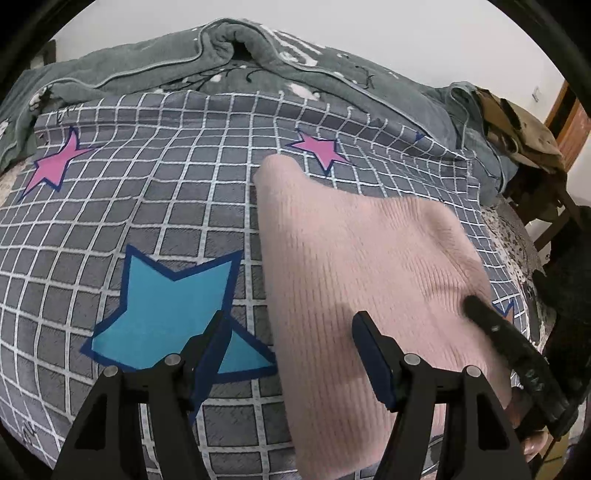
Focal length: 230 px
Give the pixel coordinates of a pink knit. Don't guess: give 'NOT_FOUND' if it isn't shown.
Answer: 369,295
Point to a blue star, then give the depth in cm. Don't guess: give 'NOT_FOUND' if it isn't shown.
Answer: 166,310, 15 centimetres
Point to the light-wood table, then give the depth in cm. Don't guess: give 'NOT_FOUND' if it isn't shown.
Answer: NOT_FOUND
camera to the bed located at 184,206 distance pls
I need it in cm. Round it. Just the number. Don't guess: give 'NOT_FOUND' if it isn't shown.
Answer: 22
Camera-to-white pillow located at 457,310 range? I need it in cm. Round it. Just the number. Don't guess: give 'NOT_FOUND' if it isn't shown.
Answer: NOT_FOUND
